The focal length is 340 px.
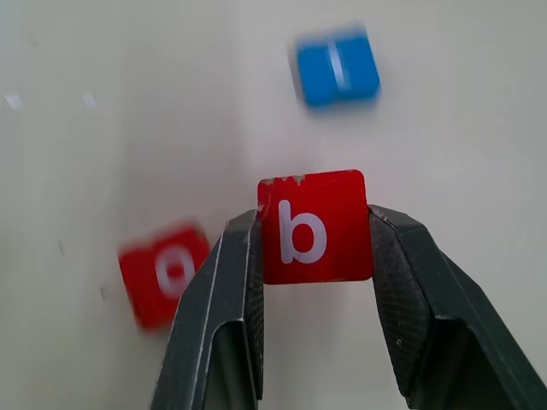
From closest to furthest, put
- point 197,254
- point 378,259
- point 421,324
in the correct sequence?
point 421,324
point 378,259
point 197,254

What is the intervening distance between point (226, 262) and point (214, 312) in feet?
0.041

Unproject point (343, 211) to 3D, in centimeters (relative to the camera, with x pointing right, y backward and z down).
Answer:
(2.2, -9.8, 0.2)

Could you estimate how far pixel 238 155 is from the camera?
0.142 meters

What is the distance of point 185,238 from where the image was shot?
12.0cm

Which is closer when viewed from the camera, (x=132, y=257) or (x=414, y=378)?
(x=414, y=378)

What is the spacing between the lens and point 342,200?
99 millimetres

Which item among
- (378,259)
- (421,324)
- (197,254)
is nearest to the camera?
(421,324)

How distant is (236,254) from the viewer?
0.075 metres

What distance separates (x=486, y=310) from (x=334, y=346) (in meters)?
0.045

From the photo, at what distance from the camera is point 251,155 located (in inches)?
5.58

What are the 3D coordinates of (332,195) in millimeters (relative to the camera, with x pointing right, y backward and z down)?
(19, -100, -3)

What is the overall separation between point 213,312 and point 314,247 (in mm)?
43

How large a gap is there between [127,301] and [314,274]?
6.9 centimetres

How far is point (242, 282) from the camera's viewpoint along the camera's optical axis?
0.068m

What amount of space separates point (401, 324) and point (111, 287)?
10.0 centimetres

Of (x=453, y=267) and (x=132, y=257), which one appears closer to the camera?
(x=453, y=267)

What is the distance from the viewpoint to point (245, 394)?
0.224 feet

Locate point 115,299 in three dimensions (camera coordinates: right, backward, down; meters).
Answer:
(-0.055, -0.120, 0.034)

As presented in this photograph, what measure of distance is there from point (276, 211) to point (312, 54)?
8.5 centimetres

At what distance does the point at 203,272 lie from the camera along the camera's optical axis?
0.230ft

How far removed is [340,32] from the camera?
160 mm
